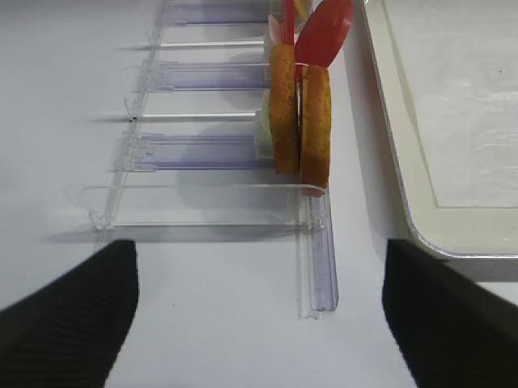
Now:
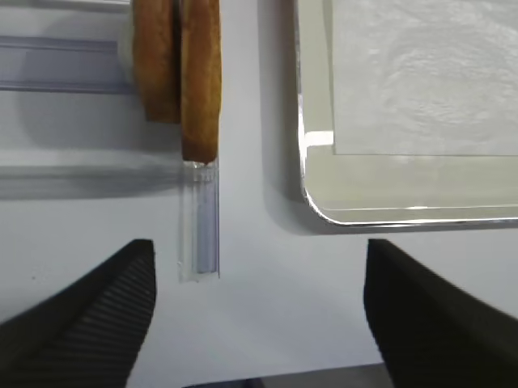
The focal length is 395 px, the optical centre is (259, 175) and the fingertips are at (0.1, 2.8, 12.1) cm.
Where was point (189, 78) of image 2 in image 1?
[308, 106]
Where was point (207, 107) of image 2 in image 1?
[322, 124]
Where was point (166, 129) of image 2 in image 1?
[284, 194]
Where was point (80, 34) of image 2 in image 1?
[225, 134]
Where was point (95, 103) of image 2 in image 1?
[233, 176]
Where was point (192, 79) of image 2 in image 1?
[310, 106]
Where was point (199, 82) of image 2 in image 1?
[315, 106]
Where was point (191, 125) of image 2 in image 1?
[310, 141]
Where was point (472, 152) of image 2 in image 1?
out of view
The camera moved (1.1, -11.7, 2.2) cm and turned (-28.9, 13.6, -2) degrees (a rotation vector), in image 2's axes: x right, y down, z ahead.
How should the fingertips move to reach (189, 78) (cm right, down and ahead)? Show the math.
Same point in image 1: (308, 106)
Lens distortion: small
Corrected for the turn = (308, 106) rotated by (28.9, -13.6, 2) degrees = (219, -142)
Disparity in y = -142 - 78 = -220 px
Pixels from centre = -142 - 175 = -317 px
Depth = (focal length · move down - pixels from centre · move ahead) / disparity = (395 · (-11.7) - (-317) · 2.2) / (-220) = (-4621.5 - (-697.4)) / (-220) = -3924.1 / (-220) = 17.8 cm
Right of the camera = (x - centre x) · depth / focal length = (189 - 259) · 17.8 / 395 = -3.2 cm
Down from the camera = (y - centre y) · depth / focal length = (78 - 175) · 17.8 / 395 = -4.4 cm
Offset = (right, down, depth) - fingertips = (-3.2, -4.4, 17.8) - (0.1, 2.8, 12.1) = (-3.3, -7.2, 5.7) cm
Between the fingers? no
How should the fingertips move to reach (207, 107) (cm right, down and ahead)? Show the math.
Same point in image 1: (322, 124)
Lens distortion: small
Corrected for the turn = (322, 124) rotated by (28.9, -13.6, 2) degrees = (235, -112)
Disparity in y = -112 - 107 = -219 px
Pixels from centre = -112 - 175 = -287 px
Depth = (focal length · move down - pixels from centre · move ahead) / disparity = (395 · (-11.7) - (-287) · 2.2) / (-219) = (-4621.5 - (-631.4)) / (-219) = -3990.1 / (-219) = 18.2 cm
Right of the camera = (x - centre x) · depth / focal length = (207 - 259) · 18.2 / 395 = -2.4 cm
Down from the camera = (y - centre y) · depth / focal length = (107 - 175) · 18.2 / 395 = -3.1 cm
Offset = (right, down, depth) - fingertips = (-2.4, -3.1, 18.2) - (0.1, 2.8, 12.1) = (-2.5, -5.9, 6.1) cm
Between the fingers? no
